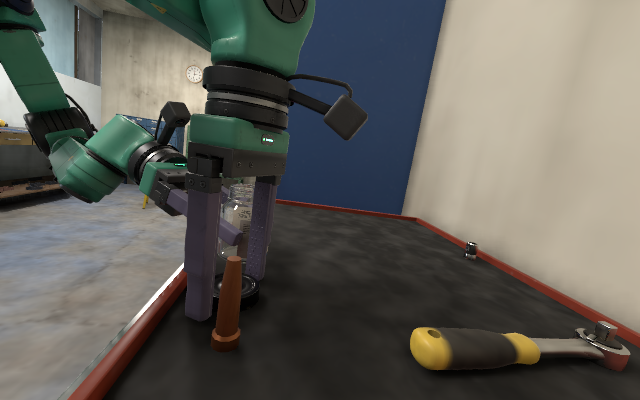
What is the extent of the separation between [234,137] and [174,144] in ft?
17.291

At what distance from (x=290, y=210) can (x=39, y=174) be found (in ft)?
16.345

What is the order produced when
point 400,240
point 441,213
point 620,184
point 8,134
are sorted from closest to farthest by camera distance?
point 620,184
point 400,240
point 441,213
point 8,134

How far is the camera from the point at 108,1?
4193 mm

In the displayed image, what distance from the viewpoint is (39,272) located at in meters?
1.878

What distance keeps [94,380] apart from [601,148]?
20.52 inches

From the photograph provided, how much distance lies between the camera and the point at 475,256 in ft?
1.518

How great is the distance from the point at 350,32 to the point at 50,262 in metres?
2.629

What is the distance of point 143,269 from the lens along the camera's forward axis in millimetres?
2133

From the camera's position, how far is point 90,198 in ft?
1.196

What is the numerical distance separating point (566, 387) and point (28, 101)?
82.5cm

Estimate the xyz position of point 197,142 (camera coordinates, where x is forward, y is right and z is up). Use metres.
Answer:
(0.188, -0.085, 0.040)

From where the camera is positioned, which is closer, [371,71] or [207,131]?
[207,131]

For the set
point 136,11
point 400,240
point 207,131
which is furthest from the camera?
point 136,11

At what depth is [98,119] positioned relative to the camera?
15.695 ft

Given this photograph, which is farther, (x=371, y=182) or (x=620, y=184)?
(x=371, y=182)

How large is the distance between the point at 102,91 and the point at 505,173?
20.524 ft

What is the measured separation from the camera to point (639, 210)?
0.949 feet

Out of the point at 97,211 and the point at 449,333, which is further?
the point at 97,211

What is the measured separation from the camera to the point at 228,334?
0.587ft

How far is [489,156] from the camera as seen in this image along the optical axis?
0.514 metres

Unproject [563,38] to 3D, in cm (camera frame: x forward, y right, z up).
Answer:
(39.9, 35.9, 23.8)

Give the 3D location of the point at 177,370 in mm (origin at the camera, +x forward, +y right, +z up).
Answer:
(160, -84, -101)
